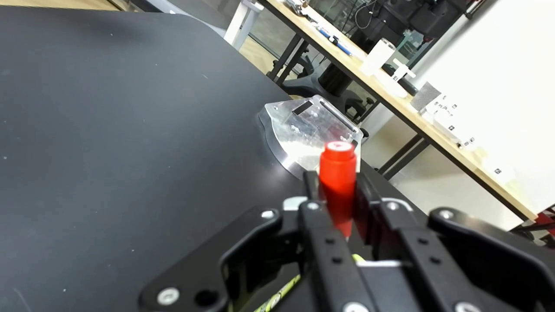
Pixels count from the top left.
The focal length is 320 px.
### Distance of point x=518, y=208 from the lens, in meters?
Depth: 1.45 meters.

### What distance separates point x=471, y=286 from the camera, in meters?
I'd say 0.08 meters.

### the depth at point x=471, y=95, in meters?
Roughly 1.98 meters.

